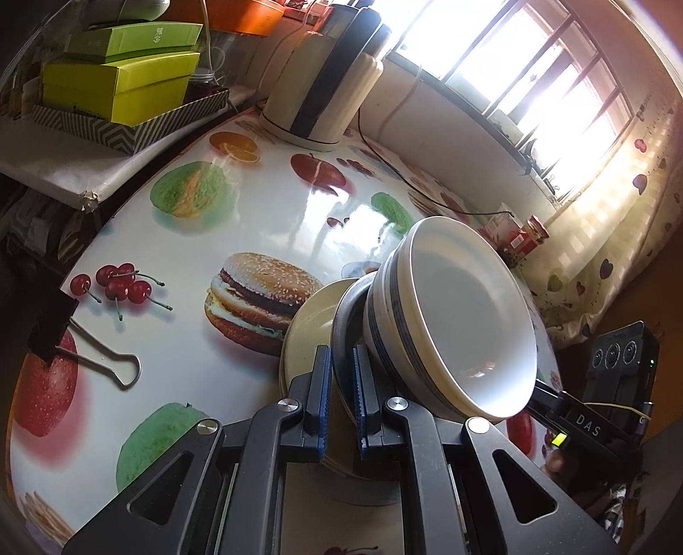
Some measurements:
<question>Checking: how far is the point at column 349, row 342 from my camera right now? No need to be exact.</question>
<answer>0.12 meters</answer>
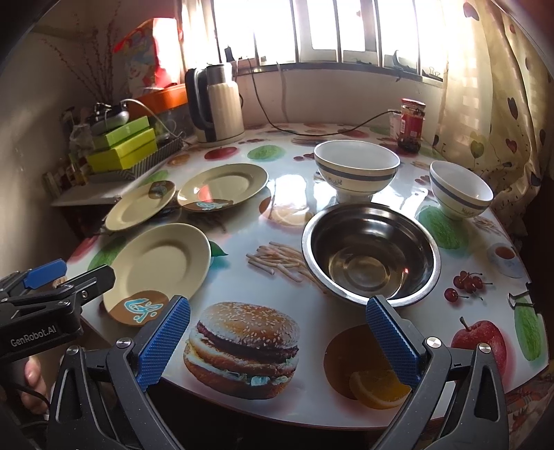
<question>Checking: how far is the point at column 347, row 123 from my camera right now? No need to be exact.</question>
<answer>0.63 meters</answer>
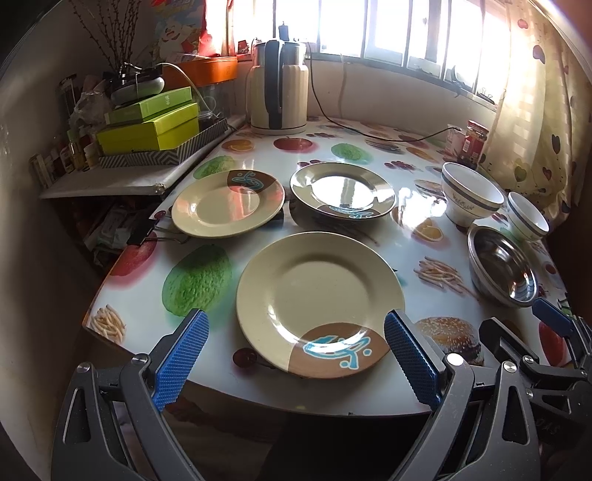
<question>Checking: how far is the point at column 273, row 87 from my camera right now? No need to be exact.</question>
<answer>0.36 meters</answer>
